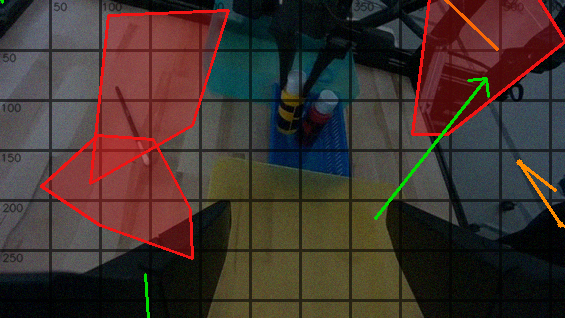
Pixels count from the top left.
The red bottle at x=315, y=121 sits 30.8cm from the gripper's fingertips.
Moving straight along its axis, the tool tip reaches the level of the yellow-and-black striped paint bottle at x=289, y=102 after 29.3cm.
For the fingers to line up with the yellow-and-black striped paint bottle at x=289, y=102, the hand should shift 0.6cm left.
